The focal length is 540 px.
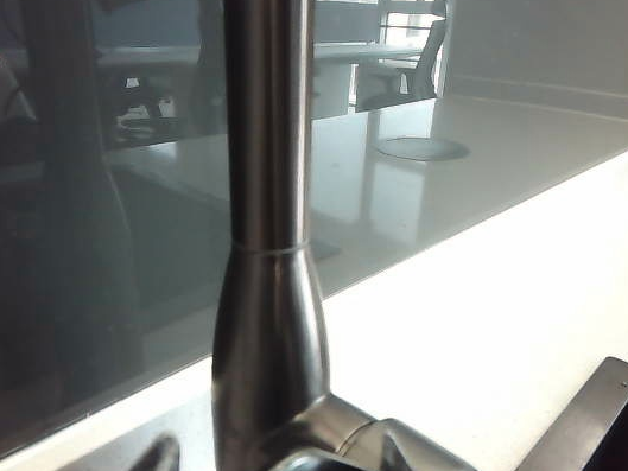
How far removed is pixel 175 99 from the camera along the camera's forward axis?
8.44 inches

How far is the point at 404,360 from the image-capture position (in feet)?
1.154

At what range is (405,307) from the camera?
35.9 centimetres

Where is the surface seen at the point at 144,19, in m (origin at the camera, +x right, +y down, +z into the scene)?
(-0.061, -0.077, 0.197)

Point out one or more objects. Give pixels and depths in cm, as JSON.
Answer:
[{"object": "round cap", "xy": [422, 147], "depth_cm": 35.2}, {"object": "faucet pipe", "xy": [267, 191], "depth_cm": 15.7}]

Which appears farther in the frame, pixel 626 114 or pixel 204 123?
pixel 626 114

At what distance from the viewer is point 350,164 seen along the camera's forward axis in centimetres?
30.5

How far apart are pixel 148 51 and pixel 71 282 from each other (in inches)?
3.57

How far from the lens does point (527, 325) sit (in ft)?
1.292

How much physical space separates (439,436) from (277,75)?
22.1 centimetres

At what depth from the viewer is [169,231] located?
23.0cm

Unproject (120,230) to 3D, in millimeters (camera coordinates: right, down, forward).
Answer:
(-75, -2, 213)

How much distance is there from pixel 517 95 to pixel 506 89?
0.021 m

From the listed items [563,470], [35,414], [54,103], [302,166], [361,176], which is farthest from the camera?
[361,176]

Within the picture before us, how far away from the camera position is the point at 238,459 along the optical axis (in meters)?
0.188

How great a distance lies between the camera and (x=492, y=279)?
17.64 inches

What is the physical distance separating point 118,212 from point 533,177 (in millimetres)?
405

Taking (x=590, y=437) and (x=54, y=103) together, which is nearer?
(x=54, y=103)
